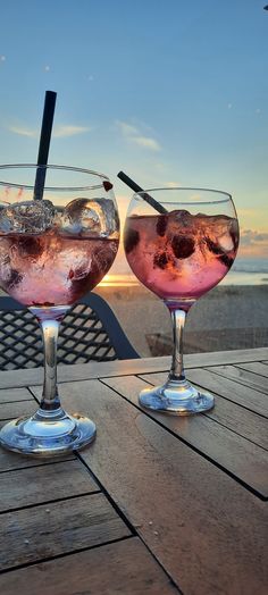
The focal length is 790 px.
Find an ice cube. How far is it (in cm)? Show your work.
Pixel: (90, 218)
Edges: (61, 218), (117, 218)
Apparent size = 117 - 61 = 56 px
Physical size: about 3.9 cm
Depth = focal length * physical size / apparent size = 790 * 3.9 / 56 = 55.0 cm
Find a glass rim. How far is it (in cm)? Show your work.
Pixel: (186, 189)
Edges: (134, 193), (232, 198)
Apparent size = sqrt((232 - 134)^2 + (198 - 193)^2) = 98 px
Physical size: about 8.3 cm
Depth = focal length * physical size / apparent size = 790 * 8.3 / 98 = 66.9 cm
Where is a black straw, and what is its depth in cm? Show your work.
Pixel: (44, 143)
Edges: (38, 199), (51, 91)
Apparent size = sqrt((51 - 38)^2 + (199 - 91)^2) = 109 px
Physical size: about 8.3 cm
Depth = focal length * physical size / apparent size = 790 * 8.3 / 109 = 60.2 cm
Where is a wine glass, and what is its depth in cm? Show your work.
Pixel: (181, 269)
Edges: (176, 412), (183, 187)
Apparent size = sqrt((183 - 176)^2 + (412 - 187)^2) = 225 px
Physical size: about 18.8 cm
Depth = focal length * physical size / apparent size = 790 * 18.8 / 225 = 66.0 cm
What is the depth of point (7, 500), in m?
0.474
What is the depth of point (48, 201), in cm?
53.7
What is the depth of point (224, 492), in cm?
48.6
